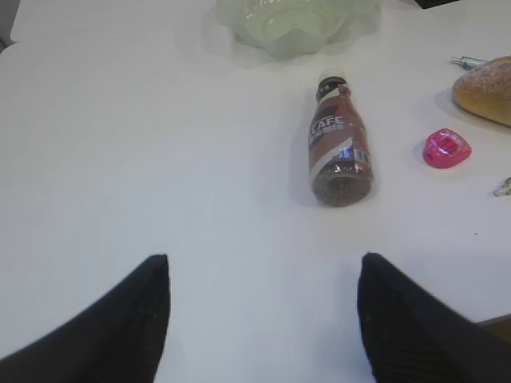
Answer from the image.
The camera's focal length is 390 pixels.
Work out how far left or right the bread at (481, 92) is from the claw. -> Roughly 22.1 centimeters right.
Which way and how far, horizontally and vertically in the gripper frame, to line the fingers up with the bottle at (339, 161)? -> You'd move 7.0 centimeters right and 3.8 centimeters down.
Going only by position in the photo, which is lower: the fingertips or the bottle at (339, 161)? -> In the photo, the fingertips appear lower than the bottle at (339, 161).
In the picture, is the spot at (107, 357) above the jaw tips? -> No.
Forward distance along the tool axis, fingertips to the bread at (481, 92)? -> Close to 30.0 centimeters.
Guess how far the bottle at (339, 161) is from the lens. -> Approximately 34.7 centimeters.
